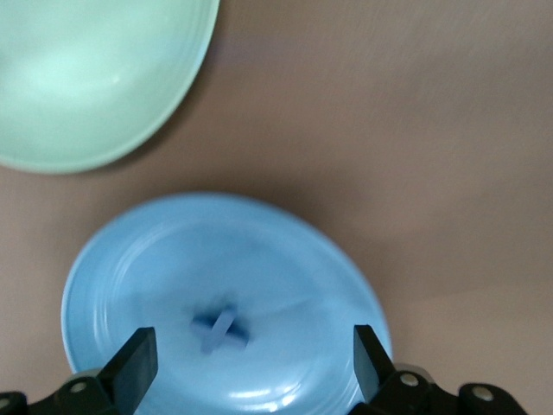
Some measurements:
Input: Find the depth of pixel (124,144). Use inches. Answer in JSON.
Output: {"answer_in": 6.9}
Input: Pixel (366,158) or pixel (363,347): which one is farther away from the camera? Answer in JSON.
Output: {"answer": "pixel (366,158)"}
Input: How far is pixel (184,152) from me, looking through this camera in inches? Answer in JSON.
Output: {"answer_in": 7.6}
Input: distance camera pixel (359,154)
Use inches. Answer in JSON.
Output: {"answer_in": 7.1}
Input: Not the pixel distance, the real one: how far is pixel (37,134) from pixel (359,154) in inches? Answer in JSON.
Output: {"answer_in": 7.0}
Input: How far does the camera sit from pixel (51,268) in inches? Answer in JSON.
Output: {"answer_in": 9.1}
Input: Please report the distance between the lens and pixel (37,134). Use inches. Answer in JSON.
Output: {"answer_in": 7.2}
